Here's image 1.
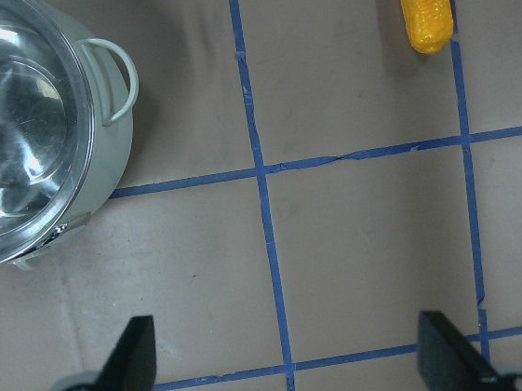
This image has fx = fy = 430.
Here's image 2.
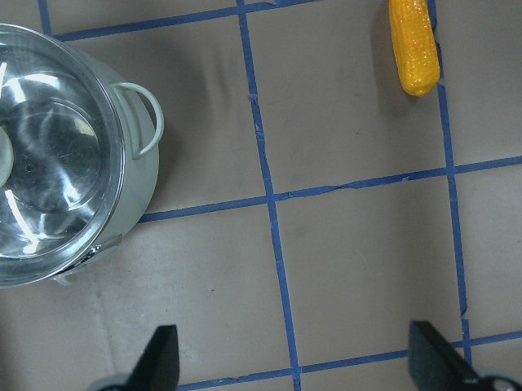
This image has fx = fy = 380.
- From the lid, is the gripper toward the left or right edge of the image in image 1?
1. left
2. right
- 2.
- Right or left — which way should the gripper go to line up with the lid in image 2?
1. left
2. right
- 1.
